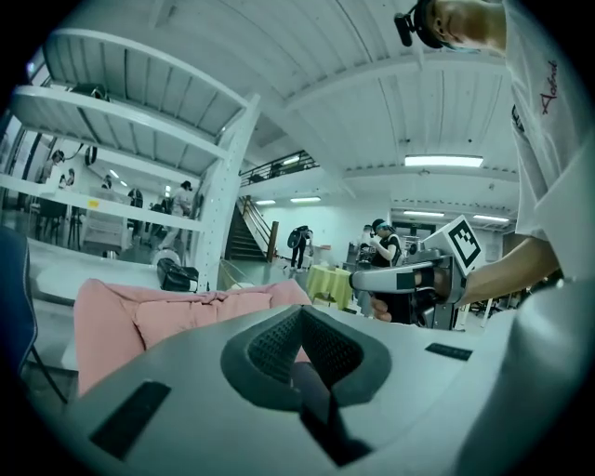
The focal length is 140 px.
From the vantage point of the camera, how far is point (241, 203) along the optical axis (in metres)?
5.34

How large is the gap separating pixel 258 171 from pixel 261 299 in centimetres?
633.1

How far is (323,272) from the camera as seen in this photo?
5.840 ft

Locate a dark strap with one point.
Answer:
[321,414]

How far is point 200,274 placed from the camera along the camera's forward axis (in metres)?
0.66

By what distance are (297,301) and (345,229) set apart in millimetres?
3775

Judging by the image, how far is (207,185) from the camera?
103.1cm

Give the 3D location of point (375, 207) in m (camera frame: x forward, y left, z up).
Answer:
(3.609, -2.106, 0.770)

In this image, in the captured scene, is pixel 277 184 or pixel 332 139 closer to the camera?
pixel 332 139

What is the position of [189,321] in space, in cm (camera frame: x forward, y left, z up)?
(23.8, 24.8, -19.3)

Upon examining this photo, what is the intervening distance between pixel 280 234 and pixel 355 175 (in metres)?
3.33

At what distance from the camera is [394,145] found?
1847 mm

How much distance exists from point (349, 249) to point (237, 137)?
12.199 feet

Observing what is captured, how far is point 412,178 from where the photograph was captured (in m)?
2.55

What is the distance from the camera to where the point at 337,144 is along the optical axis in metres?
2.26

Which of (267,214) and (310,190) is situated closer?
(310,190)

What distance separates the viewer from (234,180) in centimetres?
119.2

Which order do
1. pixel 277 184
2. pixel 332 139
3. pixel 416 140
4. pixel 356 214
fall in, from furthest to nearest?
pixel 277 184 > pixel 356 214 > pixel 332 139 > pixel 416 140
